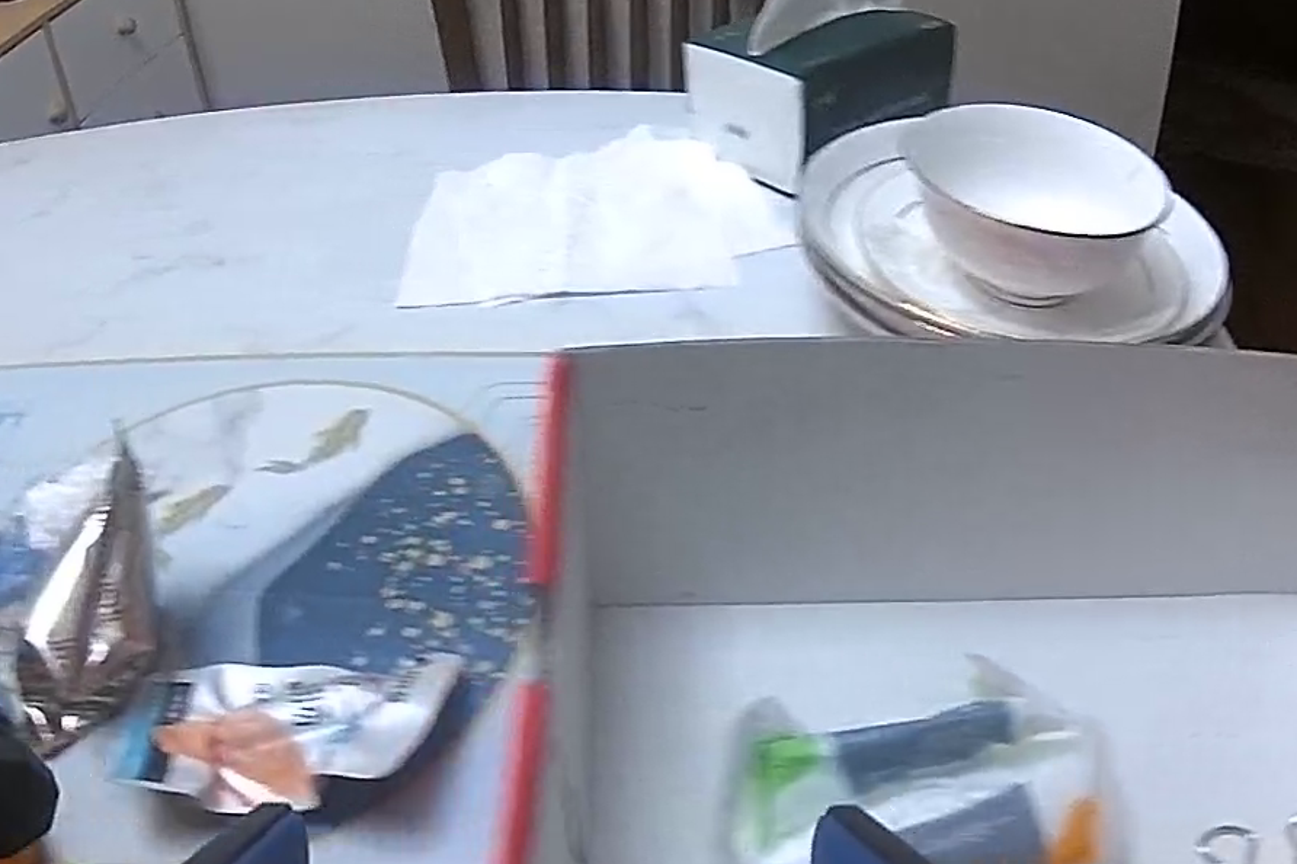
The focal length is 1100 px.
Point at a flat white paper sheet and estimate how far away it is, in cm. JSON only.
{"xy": [572, 230], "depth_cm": 55.4}
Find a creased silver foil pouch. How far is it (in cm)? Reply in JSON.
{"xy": [92, 579], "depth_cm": 33.5}
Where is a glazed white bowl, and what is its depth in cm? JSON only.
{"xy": [1033, 195], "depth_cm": 44.0}
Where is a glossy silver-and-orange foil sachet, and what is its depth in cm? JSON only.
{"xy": [281, 719], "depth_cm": 34.0}
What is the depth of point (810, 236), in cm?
44.9
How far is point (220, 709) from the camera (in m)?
0.360
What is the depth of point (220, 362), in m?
0.511
